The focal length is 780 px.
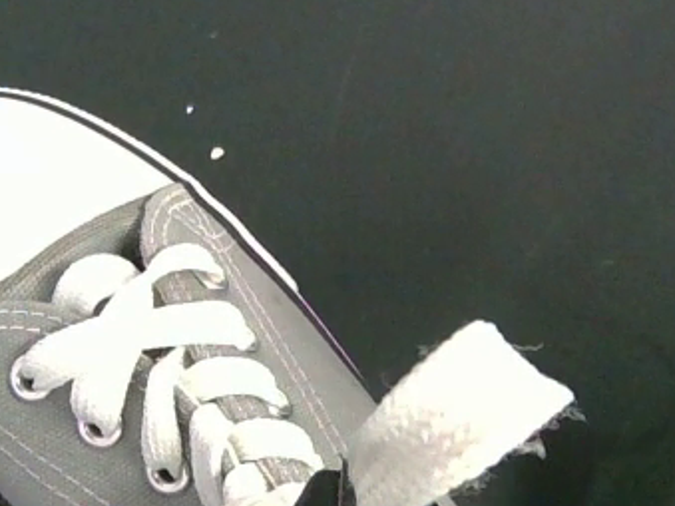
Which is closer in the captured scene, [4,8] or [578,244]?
[4,8]

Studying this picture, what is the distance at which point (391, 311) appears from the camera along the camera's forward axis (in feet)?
0.767

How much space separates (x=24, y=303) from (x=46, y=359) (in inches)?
0.55

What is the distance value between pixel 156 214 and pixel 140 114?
0.075 m

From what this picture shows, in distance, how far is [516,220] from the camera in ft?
0.865

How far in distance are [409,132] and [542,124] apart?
0.056 metres

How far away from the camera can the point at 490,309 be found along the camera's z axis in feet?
0.801

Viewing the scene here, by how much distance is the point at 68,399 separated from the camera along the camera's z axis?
5.94 inches

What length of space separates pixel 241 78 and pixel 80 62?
5.0cm

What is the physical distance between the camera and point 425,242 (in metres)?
0.249

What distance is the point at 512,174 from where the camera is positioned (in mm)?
272

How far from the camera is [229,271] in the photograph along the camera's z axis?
0.179 meters

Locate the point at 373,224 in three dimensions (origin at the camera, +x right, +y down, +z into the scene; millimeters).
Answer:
(11, -9, 246)

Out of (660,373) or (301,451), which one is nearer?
(301,451)

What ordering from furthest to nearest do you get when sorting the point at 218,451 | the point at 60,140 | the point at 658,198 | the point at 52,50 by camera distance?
the point at 658,198, the point at 52,50, the point at 60,140, the point at 218,451

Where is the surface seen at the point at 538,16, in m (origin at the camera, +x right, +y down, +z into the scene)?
(0.082, -0.096, 0.315)

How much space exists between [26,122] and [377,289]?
0.108 m

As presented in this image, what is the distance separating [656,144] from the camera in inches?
11.85

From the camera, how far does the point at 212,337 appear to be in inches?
6.06

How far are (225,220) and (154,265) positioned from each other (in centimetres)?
4.4

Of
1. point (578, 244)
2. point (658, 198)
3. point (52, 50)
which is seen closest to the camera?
point (52, 50)

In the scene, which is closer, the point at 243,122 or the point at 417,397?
the point at 417,397

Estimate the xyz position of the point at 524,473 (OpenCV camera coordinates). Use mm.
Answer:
(53, 63, 222)
